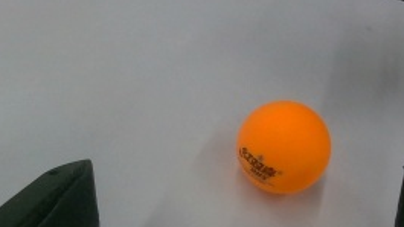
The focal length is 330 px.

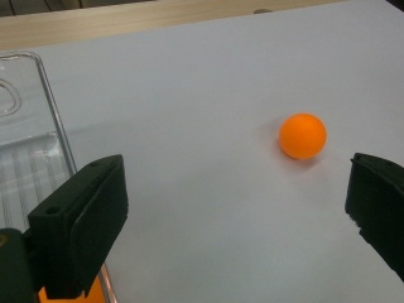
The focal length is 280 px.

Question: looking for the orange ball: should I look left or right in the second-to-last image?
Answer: right

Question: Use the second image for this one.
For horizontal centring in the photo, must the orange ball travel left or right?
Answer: left

